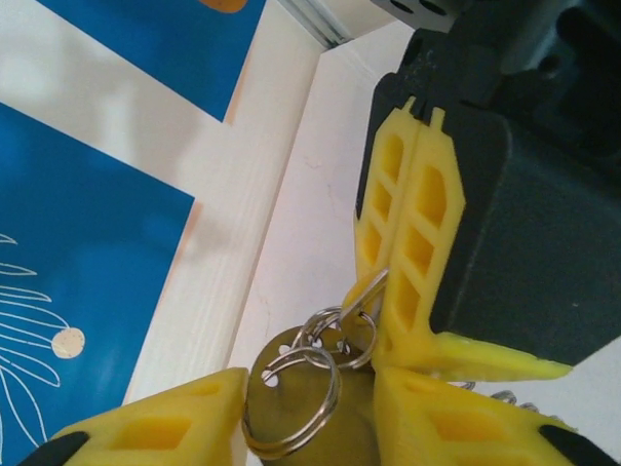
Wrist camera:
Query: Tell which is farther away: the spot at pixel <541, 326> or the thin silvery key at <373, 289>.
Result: thin silvery key at <373, 289>
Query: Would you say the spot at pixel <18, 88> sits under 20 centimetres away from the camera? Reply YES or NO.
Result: NO
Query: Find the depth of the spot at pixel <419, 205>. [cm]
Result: 8.1
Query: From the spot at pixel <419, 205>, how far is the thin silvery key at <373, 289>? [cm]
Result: 2.9
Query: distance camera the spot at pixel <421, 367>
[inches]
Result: 3.3
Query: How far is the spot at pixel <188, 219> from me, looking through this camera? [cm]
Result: 57.1
